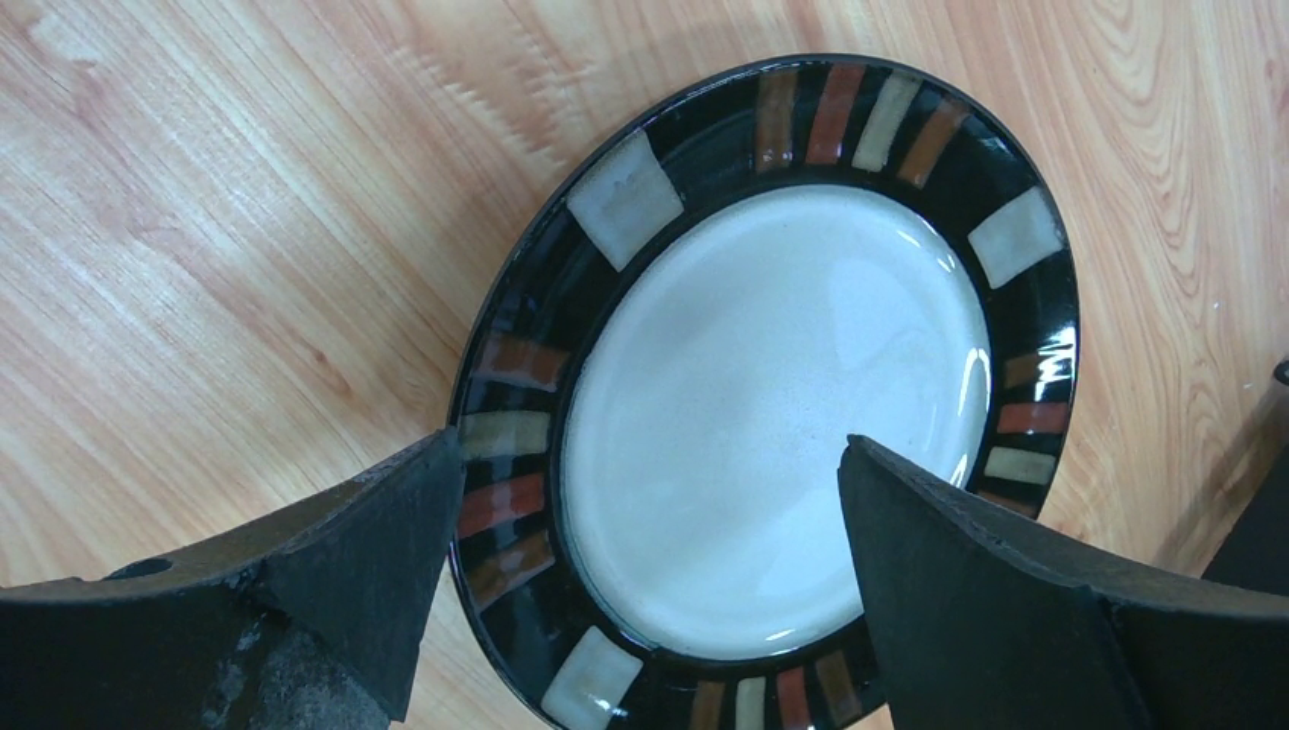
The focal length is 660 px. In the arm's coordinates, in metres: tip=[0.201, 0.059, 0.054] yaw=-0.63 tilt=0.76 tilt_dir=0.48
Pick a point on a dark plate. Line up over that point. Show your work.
Dark plate: pixel (759, 130)
Spot straight below the gripper: (600, 406)
Offset right in the image ≈ 0.040 m
Offset up in the image ≈ 0.074 m
Image right, in the arm's axes = (cos(yaw), sin(yaw)) = (cos(-0.63), sin(-0.63)) = (0.808, -0.589)
Image up, in the arm's axes = (-sin(yaw), cos(yaw)) = (0.589, 0.808)
Move = offset right · image right + offset up · image up = 0.040 · (0.808, -0.589) + 0.074 · (0.589, 0.808) = (0.076, 0.036) m
Goal = tip + move = (0.201, 0.059) + (0.076, 0.036) = (0.277, 0.095) m
Length of the move = √(0.076² + 0.036²) = 0.084 m
Lined up to begin with (within 0.02 m)? 0.084 ≥ 0.02, so no
